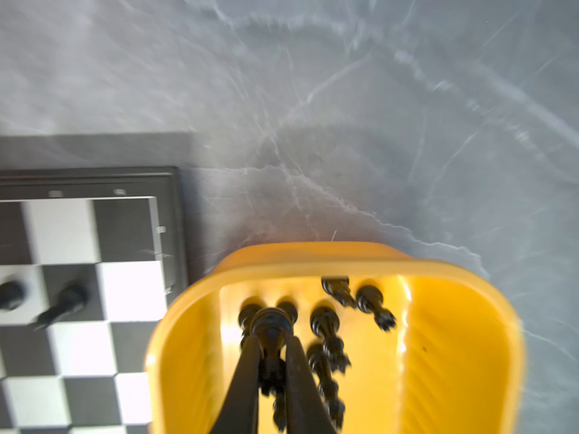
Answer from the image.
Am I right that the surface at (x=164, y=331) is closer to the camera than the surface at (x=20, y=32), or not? Yes.
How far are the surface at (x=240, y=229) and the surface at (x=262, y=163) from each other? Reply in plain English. Measured point to point, the surface at (x=240, y=229) and the surface at (x=262, y=163) are 4.2 cm apart.
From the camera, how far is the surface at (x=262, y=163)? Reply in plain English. From the viewpoint of this photo, the surface at (x=262, y=163) is 15.2 cm away.
